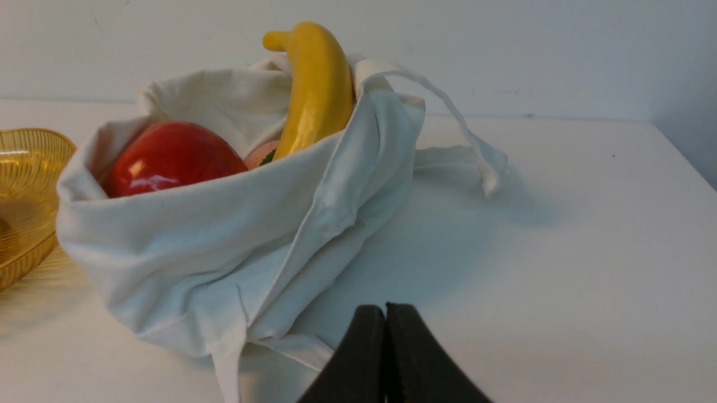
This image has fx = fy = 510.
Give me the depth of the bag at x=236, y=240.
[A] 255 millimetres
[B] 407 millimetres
A

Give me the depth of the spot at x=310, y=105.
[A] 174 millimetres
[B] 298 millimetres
B

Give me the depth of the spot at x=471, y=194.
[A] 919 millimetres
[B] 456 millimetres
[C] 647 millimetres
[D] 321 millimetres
B

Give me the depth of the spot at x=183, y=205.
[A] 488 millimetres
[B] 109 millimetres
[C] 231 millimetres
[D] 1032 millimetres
C

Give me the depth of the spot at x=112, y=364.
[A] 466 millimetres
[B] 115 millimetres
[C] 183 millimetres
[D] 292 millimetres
D

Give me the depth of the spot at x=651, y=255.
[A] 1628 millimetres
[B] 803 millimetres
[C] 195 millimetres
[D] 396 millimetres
D

